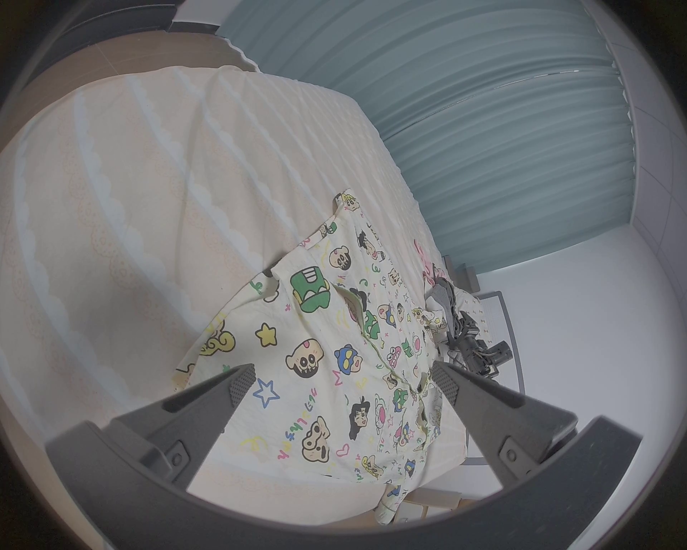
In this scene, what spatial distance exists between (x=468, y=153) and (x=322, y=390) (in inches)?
63.11

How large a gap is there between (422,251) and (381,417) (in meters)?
0.68

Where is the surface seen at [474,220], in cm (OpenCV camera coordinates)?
(116.6, -47.8, 138.5)

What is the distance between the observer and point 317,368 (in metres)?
0.19

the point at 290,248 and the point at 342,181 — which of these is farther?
the point at 342,181

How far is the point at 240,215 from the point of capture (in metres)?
0.17

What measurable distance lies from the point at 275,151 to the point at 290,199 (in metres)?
0.09

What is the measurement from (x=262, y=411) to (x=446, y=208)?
171.9 cm

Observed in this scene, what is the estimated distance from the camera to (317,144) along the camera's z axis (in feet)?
1.11

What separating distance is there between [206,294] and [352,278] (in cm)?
19.9

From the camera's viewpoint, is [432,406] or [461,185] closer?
[432,406]

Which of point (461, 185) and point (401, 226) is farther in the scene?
point (461, 185)

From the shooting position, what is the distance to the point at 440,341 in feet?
1.86

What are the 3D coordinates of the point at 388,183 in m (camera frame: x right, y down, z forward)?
(0.182, -0.362, 0.681)

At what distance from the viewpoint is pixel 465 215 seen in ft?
4.53

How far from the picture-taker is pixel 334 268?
0.859 ft

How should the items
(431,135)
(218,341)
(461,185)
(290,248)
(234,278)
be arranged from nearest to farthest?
(218,341) < (234,278) < (290,248) < (431,135) < (461,185)

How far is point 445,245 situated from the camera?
166.4 cm

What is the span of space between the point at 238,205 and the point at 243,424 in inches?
7.88

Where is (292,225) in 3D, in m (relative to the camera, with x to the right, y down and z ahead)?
(-0.063, -0.062, 0.226)

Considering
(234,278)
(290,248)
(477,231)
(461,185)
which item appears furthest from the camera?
(477,231)

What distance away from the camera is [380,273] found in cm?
36.2

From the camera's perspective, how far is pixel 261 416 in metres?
0.12
